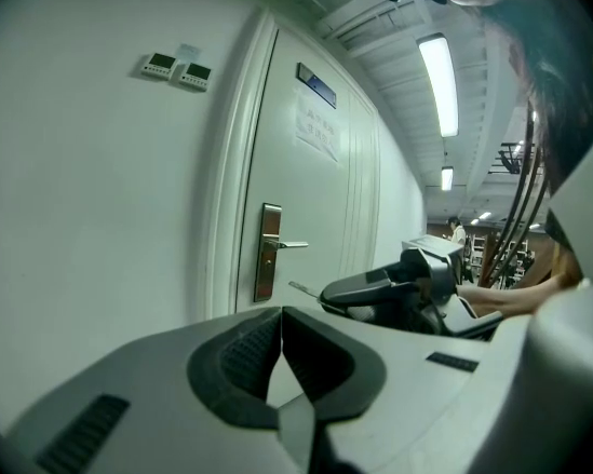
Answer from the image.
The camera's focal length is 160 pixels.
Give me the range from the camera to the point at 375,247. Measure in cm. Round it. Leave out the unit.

109

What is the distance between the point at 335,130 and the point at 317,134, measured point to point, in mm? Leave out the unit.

162

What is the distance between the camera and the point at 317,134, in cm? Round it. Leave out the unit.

63

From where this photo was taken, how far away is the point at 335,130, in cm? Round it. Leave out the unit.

72

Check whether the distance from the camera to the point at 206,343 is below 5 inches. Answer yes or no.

Yes.

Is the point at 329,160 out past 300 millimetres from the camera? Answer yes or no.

Yes.

